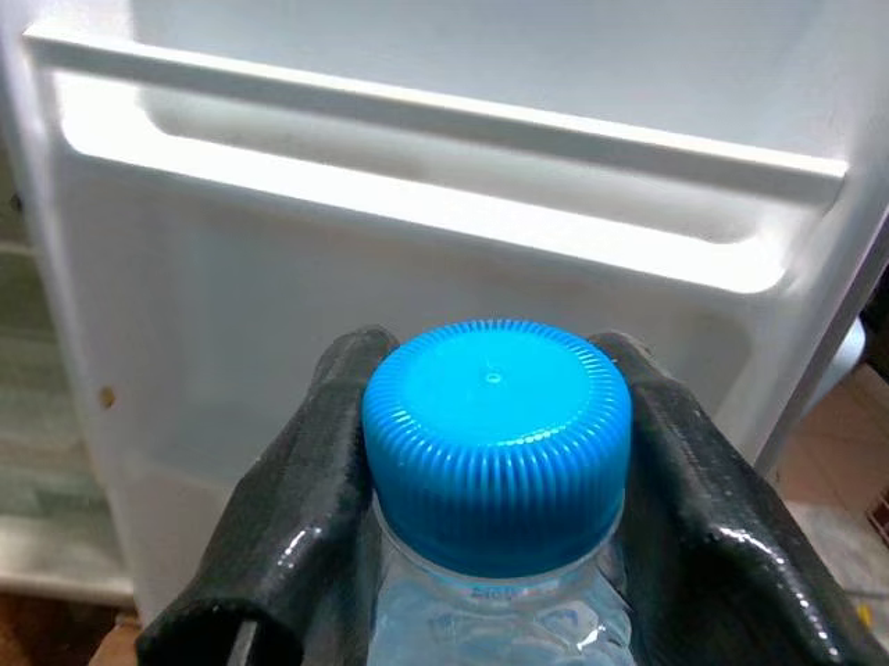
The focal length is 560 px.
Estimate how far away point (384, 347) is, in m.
0.084
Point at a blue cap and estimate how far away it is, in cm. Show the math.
Location: (497, 416)
Endpoints: (367, 449), (628, 449)
Size in the image = 628 - 367 = 261 px
Physical size ≈ 3.0 cm
Distance from the camera = focal length × physical size / size in the image = 560 × 3.0 / 261 = 6.4 cm
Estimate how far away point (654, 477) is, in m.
0.063
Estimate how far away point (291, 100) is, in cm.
21.9
